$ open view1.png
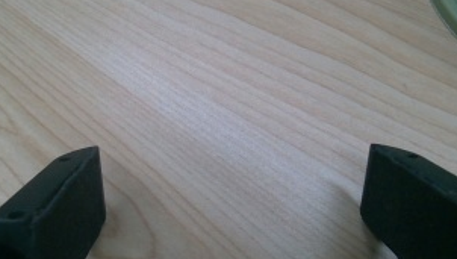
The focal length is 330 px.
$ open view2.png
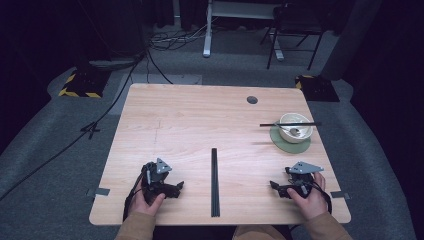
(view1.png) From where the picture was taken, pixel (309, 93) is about 13 cm away.
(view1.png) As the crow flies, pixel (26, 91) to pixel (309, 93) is 11 cm.
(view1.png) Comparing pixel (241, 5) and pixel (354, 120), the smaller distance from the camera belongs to pixel (354, 120).
